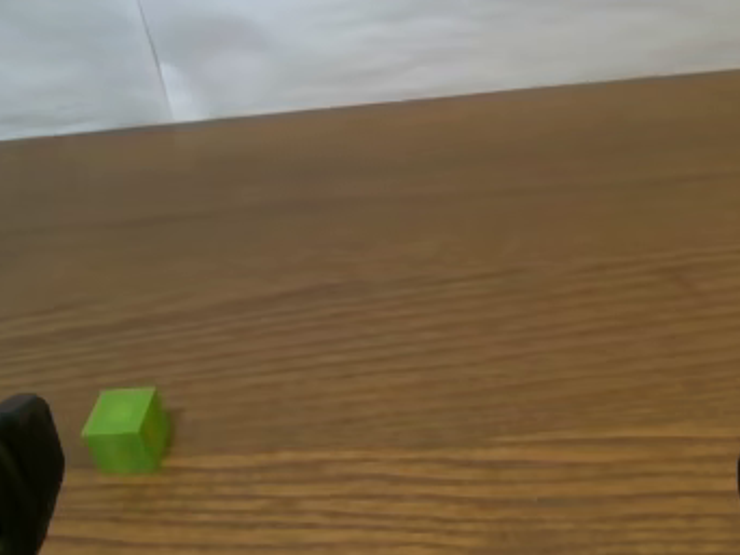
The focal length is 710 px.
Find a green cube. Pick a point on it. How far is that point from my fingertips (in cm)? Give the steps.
Where the fingertips would meet: at (398, 438), depth ≈ 9.9 cm
Green cube: at (128, 428), depth ≈ 31.4 cm
Forward = object depth - fingertip depth = 31.4 - 9.9 = 21.5 cm
Right of the fingertips ≈ -11.9 cm
Down from the fingertips ≈ 6.2 cm
Distance = √(forward² + right² + down²) = √(21.5² + (-11.9)² + 6.2²) = 25.3 cm
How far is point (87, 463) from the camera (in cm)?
32.8
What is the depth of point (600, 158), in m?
0.516
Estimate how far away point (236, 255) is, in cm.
46.3
